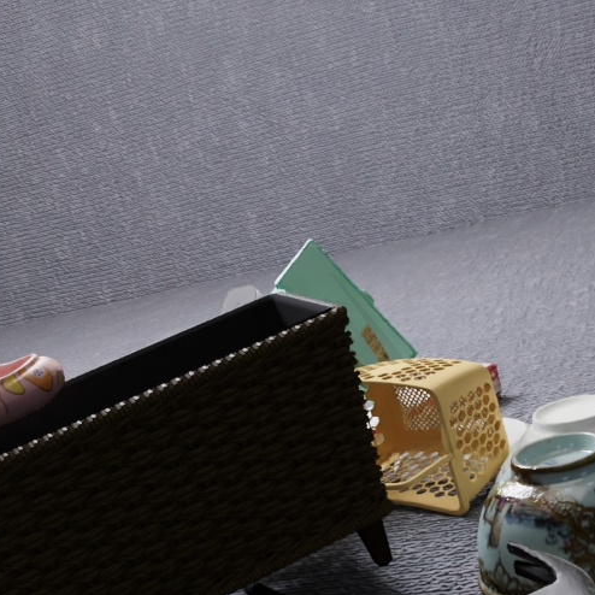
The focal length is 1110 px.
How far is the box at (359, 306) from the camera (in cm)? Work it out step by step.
Endpoints: (300, 247), (412, 358)
True span ≈ 16.5 cm
Apparent span = √((412 − 300)² + (358 − 247)²) = 158 px
Distance from the camera = focal length × true span ÷ apparent span = 1110 × 16.5 ÷ 158 = 115.9 cm
